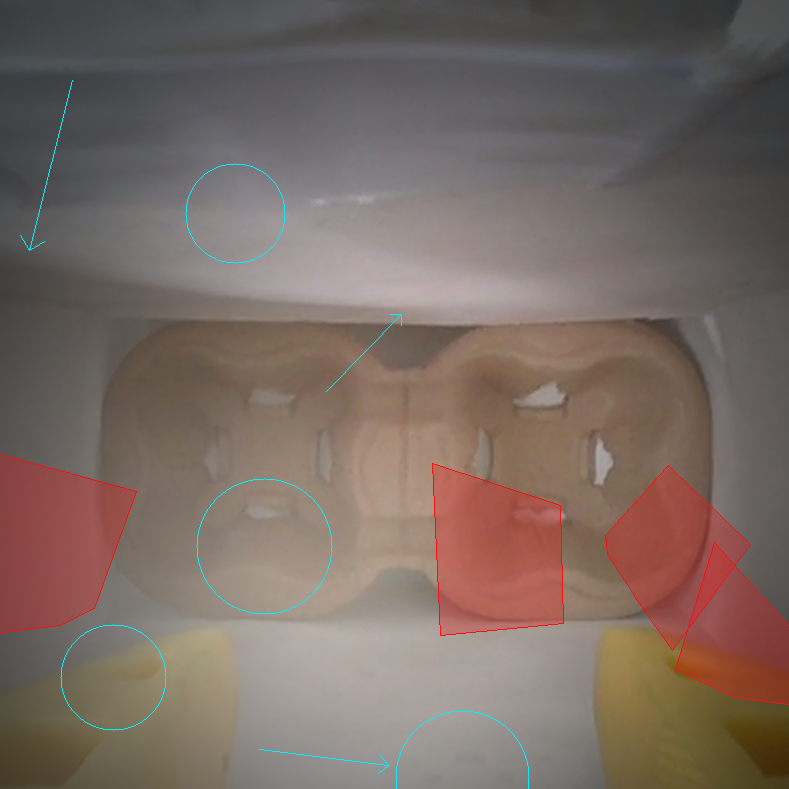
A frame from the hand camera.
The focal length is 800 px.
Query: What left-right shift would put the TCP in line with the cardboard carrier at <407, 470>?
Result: Left: 0.1 centimetres
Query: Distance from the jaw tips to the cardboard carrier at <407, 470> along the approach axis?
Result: 17.3 centimetres
